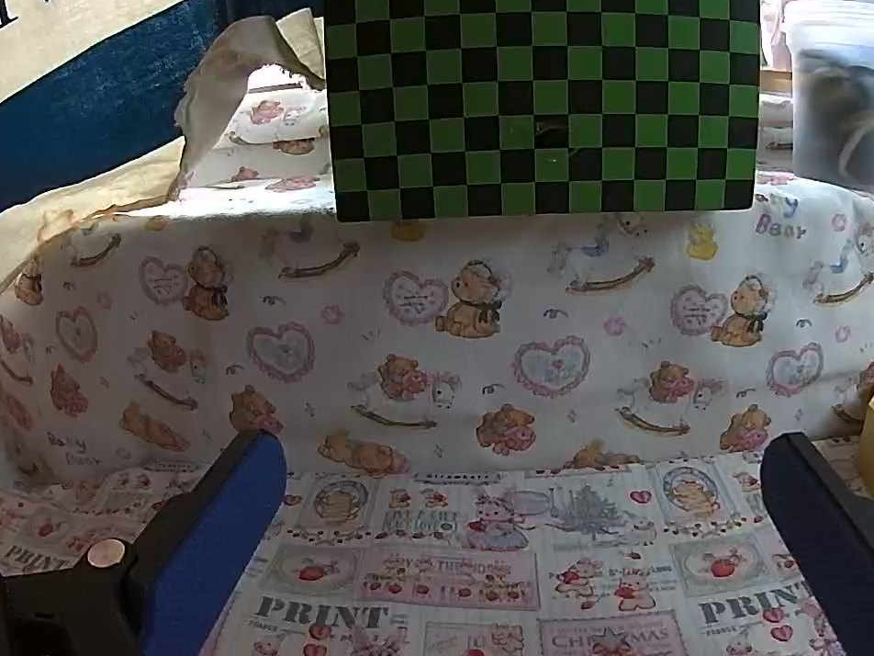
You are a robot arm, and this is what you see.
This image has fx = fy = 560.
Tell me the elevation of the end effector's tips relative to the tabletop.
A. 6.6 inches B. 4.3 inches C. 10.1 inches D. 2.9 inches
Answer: B
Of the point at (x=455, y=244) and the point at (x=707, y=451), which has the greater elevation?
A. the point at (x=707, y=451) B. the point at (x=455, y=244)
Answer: B
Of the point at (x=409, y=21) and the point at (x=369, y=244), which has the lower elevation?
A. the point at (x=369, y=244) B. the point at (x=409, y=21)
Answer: A
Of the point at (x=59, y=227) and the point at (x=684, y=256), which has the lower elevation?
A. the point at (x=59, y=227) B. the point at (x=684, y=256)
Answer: B
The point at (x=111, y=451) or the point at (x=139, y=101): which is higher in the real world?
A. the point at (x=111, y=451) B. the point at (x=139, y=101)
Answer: B
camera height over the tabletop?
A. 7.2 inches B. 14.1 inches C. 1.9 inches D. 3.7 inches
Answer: A
